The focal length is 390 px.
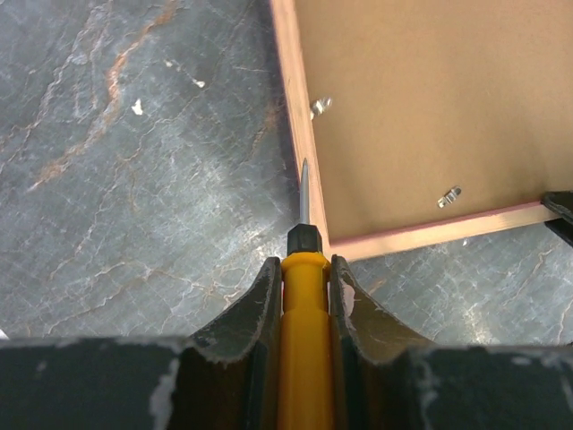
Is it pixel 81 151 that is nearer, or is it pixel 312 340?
pixel 312 340

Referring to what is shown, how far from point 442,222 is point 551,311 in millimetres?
165

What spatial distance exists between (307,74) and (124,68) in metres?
0.13

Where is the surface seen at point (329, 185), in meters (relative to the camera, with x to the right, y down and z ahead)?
(0.034, -0.023, 0.304)

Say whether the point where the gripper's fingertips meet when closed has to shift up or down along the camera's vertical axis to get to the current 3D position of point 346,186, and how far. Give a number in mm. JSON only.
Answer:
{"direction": "up", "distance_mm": 41}

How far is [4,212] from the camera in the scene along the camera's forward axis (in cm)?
29.6

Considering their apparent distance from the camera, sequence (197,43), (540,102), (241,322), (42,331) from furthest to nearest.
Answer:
(42,331)
(540,102)
(197,43)
(241,322)

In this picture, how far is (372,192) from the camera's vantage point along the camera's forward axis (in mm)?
307

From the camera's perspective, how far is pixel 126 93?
28.3 cm

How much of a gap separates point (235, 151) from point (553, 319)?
34.7 centimetres

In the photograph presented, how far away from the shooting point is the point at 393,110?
293 millimetres

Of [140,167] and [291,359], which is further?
[140,167]

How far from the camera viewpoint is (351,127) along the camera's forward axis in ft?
0.96

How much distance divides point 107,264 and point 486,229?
31.0 centimetres

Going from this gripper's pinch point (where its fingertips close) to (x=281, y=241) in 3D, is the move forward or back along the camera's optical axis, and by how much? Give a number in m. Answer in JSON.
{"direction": "forward", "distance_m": 0.172}

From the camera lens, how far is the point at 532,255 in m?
0.34

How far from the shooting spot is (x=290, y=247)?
0.14 metres

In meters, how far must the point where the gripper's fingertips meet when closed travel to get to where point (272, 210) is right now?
0.17

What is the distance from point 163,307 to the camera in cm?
32.6

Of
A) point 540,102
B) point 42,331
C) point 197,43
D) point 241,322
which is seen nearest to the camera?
point 241,322

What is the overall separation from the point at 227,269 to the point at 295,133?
124 millimetres

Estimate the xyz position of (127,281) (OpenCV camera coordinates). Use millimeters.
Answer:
(-127, 53, 318)

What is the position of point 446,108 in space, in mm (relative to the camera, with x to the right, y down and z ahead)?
(126, -83, 295)

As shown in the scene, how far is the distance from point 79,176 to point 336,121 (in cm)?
19.4

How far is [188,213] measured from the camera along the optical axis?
308 mm

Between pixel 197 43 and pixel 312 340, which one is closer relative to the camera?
pixel 312 340

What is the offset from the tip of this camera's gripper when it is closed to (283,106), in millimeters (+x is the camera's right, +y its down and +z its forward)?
(-10, -100, 139)
